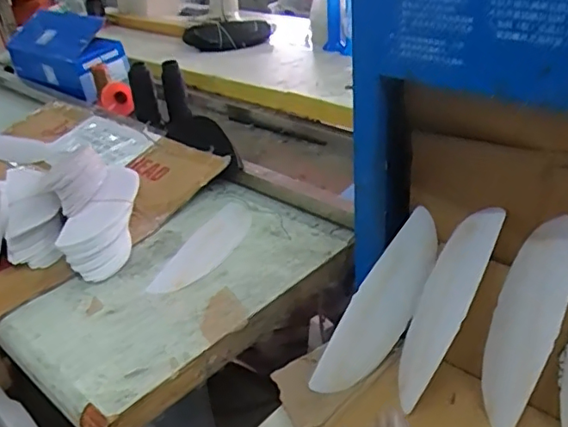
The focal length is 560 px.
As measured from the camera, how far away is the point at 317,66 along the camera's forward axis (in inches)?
49.67

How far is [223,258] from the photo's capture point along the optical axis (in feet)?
2.445

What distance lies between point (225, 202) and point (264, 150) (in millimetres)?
197

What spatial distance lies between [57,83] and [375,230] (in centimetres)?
98.4

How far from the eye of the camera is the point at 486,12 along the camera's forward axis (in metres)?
0.402

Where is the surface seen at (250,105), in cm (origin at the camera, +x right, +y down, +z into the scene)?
(-6.7, -21.4, 111.9)

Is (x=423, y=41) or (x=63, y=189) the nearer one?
(x=423, y=41)

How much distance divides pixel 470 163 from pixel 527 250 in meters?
0.100

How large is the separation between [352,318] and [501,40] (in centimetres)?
31.9

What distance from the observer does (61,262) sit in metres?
0.744

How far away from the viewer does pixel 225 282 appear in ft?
2.291

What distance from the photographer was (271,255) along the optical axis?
2.425 ft

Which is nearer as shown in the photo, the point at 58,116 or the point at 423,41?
the point at 423,41

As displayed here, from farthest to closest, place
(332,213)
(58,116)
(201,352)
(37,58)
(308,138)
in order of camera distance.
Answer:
(37,58) > (58,116) > (308,138) > (332,213) > (201,352)

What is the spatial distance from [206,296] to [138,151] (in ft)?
1.354

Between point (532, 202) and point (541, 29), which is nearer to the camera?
point (541, 29)

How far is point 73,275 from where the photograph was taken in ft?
2.343

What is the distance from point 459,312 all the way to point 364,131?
0.200 metres

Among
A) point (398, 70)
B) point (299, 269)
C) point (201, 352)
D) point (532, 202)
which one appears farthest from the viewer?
point (299, 269)

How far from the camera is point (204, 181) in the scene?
88.1cm

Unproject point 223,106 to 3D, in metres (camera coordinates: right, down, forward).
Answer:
(-0.121, -0.214, 1.128)

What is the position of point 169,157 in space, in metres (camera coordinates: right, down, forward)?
(-0.191, -0.094, 0.943)

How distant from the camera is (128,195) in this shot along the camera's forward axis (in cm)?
80.0
